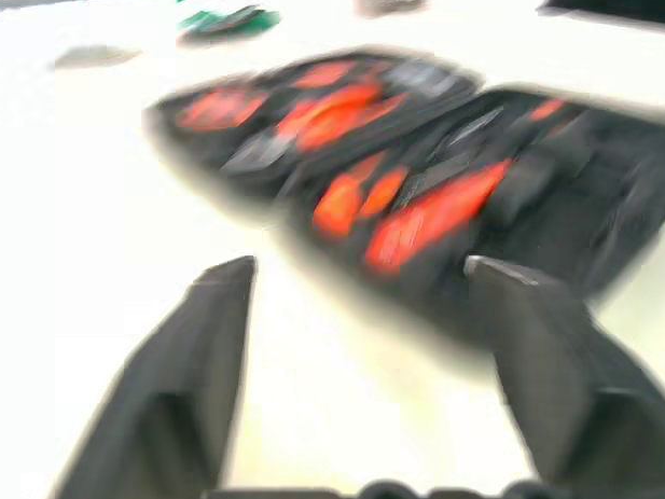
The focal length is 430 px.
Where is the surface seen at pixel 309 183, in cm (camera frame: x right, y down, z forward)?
(-1.2, -3.2, 21.1)

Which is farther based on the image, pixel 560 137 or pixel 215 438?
pixel 560 137

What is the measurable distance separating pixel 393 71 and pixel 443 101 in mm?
74

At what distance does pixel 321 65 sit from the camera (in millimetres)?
351

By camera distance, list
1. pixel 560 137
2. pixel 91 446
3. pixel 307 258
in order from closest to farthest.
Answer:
1. pixel 91 446
2. pixel 307 258
3. pixel 560 137

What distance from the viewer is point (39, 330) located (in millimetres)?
164

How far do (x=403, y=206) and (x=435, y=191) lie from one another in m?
0.021

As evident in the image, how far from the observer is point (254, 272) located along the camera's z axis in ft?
0.339

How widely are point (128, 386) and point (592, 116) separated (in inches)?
12.79

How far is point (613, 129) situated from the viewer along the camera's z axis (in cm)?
27.7

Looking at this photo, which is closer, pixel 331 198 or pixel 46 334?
pixel 46 334

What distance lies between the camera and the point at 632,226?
185 mm

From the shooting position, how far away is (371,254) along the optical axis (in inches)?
6.83

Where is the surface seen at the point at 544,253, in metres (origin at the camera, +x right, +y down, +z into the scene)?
(0.095, 0.002, 0.190)

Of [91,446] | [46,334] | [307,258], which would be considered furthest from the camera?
[307,258]

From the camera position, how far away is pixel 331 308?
0.571ft

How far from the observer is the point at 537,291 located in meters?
0.079

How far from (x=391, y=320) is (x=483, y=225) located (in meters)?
0.071

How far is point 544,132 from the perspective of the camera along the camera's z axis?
0.268 m

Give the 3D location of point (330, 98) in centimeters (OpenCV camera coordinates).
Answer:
(-0.2, -10.3, 29.0)

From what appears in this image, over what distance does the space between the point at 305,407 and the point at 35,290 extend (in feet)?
0.435

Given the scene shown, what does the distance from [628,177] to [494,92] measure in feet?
0.406

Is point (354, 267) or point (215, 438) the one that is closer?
point (215, 438)
